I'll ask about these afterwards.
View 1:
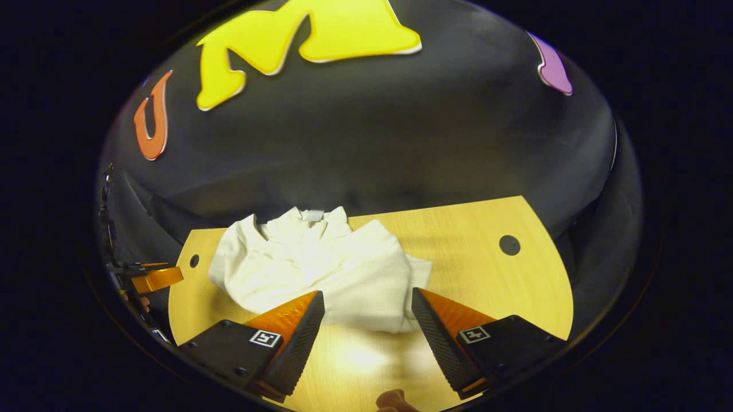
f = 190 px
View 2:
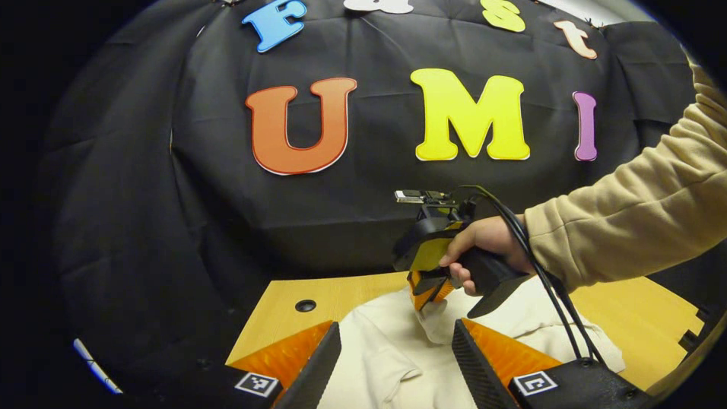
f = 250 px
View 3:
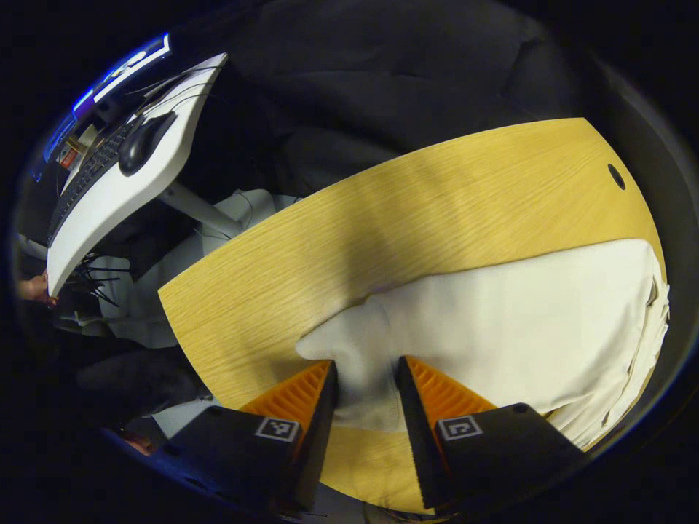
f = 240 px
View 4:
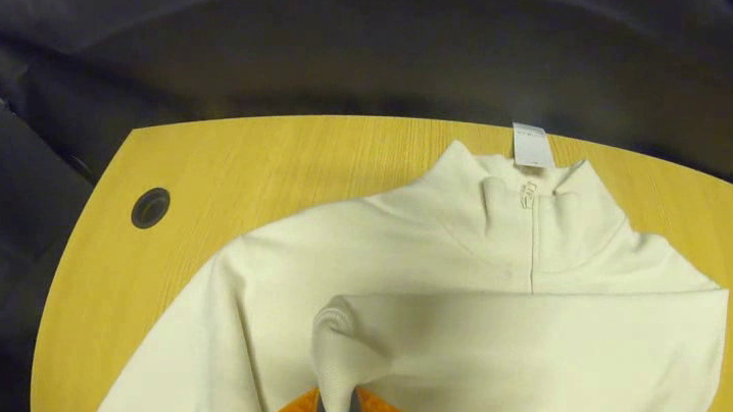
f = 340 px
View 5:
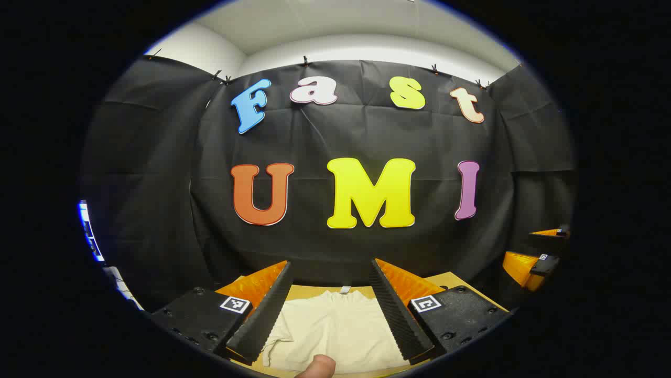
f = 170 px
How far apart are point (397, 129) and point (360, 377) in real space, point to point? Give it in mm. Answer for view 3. Approximately 768 millimeters.
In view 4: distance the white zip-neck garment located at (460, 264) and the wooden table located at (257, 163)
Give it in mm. Best guess: 224 millimeters.
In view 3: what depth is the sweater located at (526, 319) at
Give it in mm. 129 millimeters from the camera.
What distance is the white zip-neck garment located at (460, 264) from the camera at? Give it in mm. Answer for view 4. It's about 232 millimeters away.
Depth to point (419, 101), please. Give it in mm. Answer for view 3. Roughly 471 millimeters.
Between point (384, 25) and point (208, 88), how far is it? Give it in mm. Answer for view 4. Around 220 millimeters, point to point.
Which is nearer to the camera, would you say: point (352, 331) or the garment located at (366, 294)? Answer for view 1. Point (352, 331) is nearer.
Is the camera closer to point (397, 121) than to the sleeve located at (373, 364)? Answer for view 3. no
